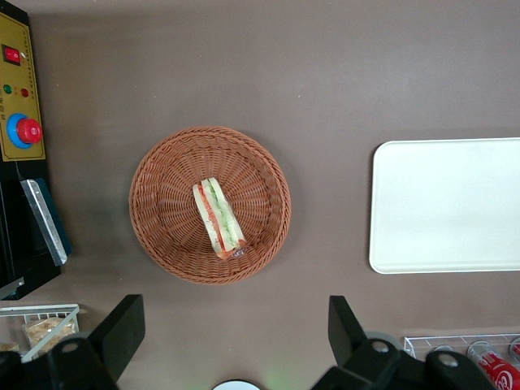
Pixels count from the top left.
Query: Can I get the width of the round reddish-brown basket? [inches] Reply in plain English.
Result: 11.5 in, roughly.
Query: Which is the more faraway one, the sandwich or the round reddish-brown basket? Reply in plain English.
Result: The round reddish-brown basket.
Query: What's farther from the viewpoint: the red button or the cream tray? Reply in plain English.
Result: I'd go with the cream tray.
